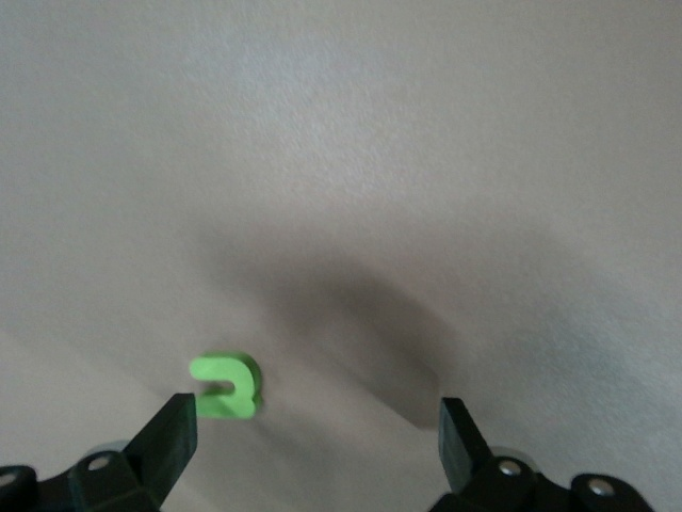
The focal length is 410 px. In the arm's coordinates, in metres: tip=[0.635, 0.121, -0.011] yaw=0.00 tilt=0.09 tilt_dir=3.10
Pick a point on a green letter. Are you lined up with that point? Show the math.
Green letter: pixel (248, 385)
Spot straight below the gripper: (318, 416)
Error right in the picture ≈ -0.024 m
Error up in the picture ≈ 0.016 m
Picture right, in the arm's axes = (cos(yaw), sin(yaw)) = (cos(0.00), sin(0.00)) = (1.000, 0.000)
Picture up, in the arm's axes = (-sin(yaw), cos(yaw)) = (0.000, 1.000)
Move = error right * picture right + error up * picture up = -0.024 * (1.000, 0.000) + 0.016 * (0.000, 1.000) = (-0.024, 0.016) m
Goal = tip + move = (0.635, 0.121) + (-0.024, 0.016) = (0.611, 0.137) m
Length of the move = sqrt((-0.024)^2 + 0.016^2) = 0.029 m
Lined up (within 0.02 m)? 0.029 >= 0.02, so no
